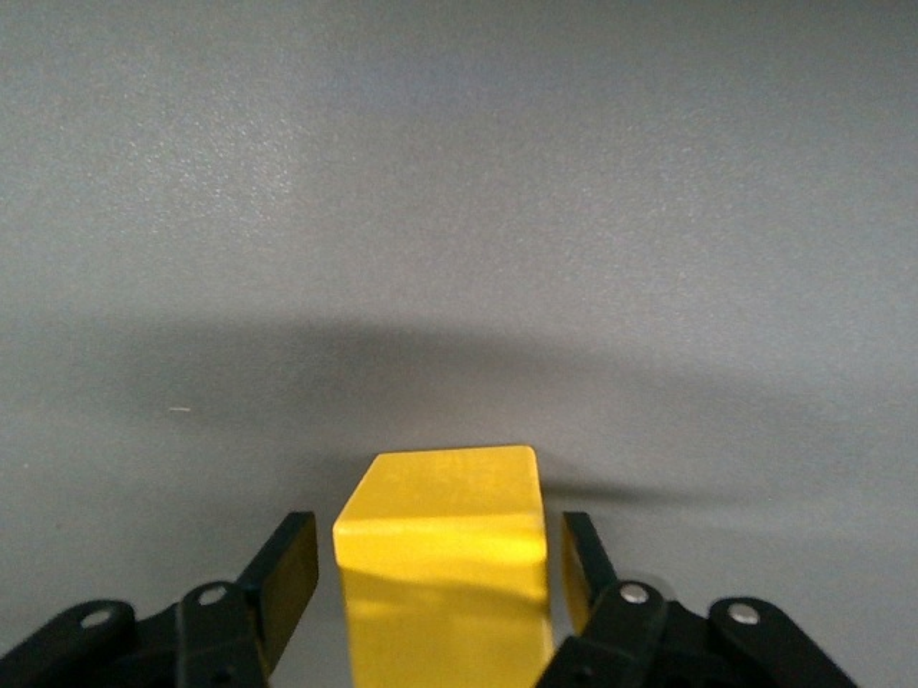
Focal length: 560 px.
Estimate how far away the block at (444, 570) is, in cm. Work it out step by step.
Real span ≈ 4.6 cm
Endpoints: (341, 577), (546, 564)
Span in pixels = √((546 - 341)² + (577 - 564)²) = 205 px
Depth = focal length · real span / span in pixels = 560 · 4.6 / 205 = 12.6 cm
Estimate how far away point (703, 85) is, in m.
0.16
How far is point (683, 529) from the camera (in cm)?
17.4
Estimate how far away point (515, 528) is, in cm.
12.2
